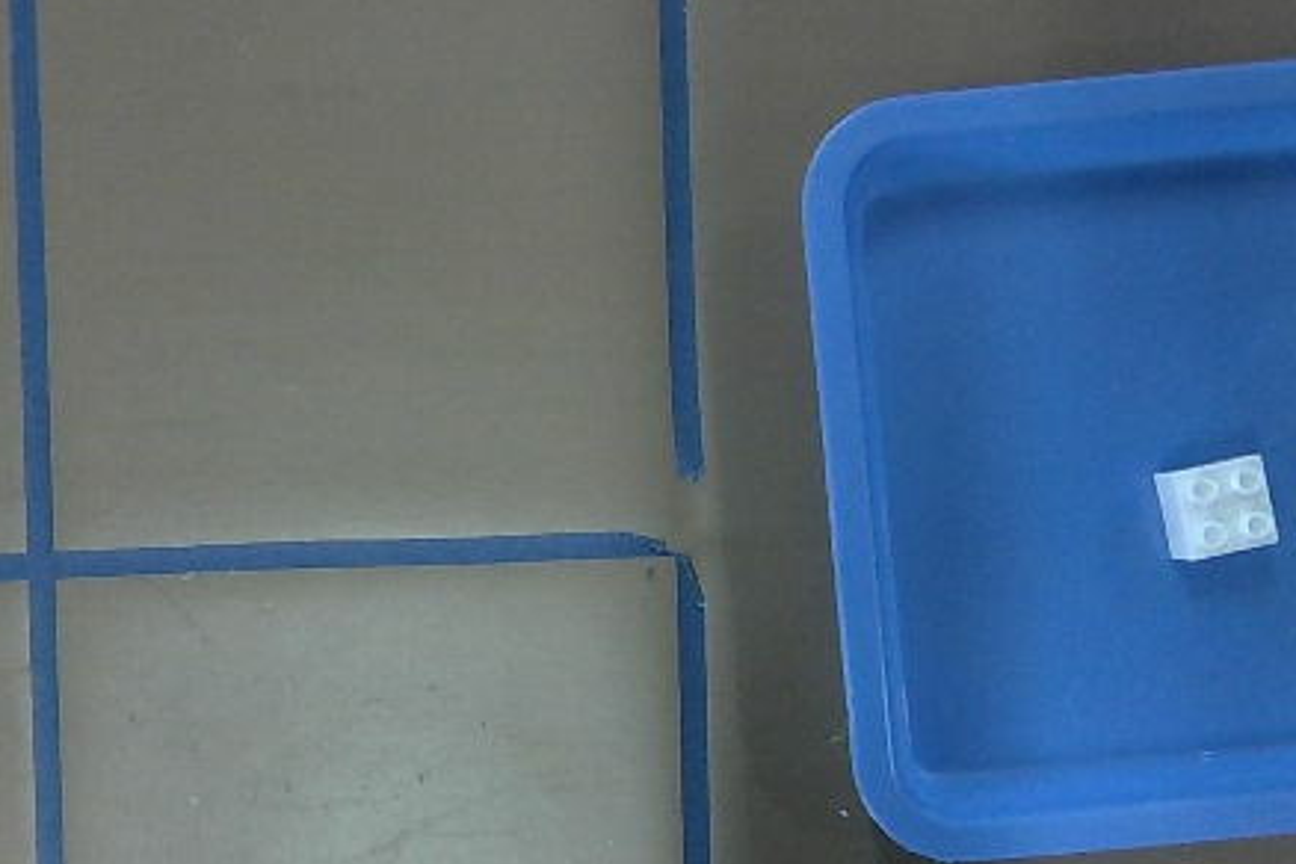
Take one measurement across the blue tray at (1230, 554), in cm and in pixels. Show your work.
Real size ≈ 26.3 cm
Endpoints: (1188, 73), (1255, 834)
Size in pixels = √((1255 − 1188)² + (834 − 73)²) = 764 px
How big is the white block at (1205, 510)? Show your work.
Real size ≈ 3.5 cm
Endpoints: (1165, 519), (1266, 498)
Size in pixels = √((1266 − 1165)² + (519 − 498)²) = 103 px
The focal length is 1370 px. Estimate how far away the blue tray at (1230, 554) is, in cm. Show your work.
Depth = focal length × real size / size in pixels = 1370 × 26.3 / 764 = 47.2 cm
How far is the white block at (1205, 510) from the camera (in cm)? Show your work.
Depth = focal length × real size / size in pixels = 1370 × 3.5 / 103 = 46.6 cm
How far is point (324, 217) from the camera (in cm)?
51.2
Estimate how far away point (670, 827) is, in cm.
51.0
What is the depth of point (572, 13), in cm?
51.0
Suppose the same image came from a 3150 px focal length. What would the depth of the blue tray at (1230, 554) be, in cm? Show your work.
Depth = focal length × real size / size in pixels = 3150 × 26.3 / 764 = 108.4 cm
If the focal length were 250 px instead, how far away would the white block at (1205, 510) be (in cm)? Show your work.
Depth = focal length × real size / size in pixels = 250 × 3.5 / 103 = 8.5 cm
